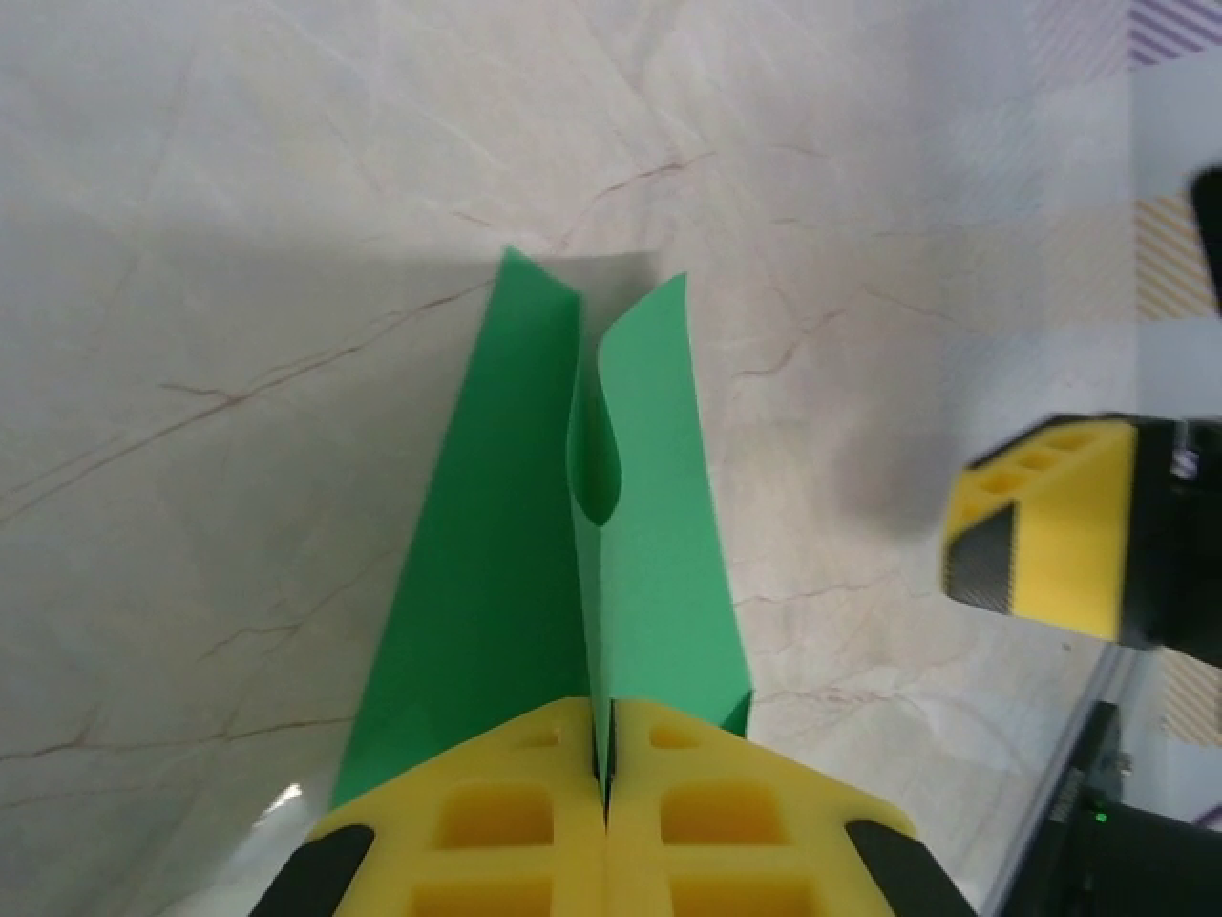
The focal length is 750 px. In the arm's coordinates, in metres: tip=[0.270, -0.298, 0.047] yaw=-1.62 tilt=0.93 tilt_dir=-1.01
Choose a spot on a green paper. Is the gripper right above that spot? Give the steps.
Green paper: at (566, 572)
Where the gripper would land: (464, 699)
Error right in the image: about 0.020 m
Error up in the image: about 0.017 m
Image right, in the arm's axes = (cos(yaw), sin(yaw)) = (cos(-1.62), sin(-1.62)) = (-0.049, -0.999)
Image up, in the arm's axes = (-sin(yaw), cos(yaw)) = (0.999, -0.049)
Move = error right * image right + error up * image up = 0.020 * (-0.049, -0.999) + 0.017 * (0.999, -0.049) = (0.016, -0.021) m
New position = tip + move = (0.270, -0.298) + (0.016, -0.021) = (0.286, -0.319) m
Length of the move = sqrt(0.016^2 + (-0.021)^2) = 0.026 m
Lined up (within 0.02 m)? 0.026 >= 0.02, so no
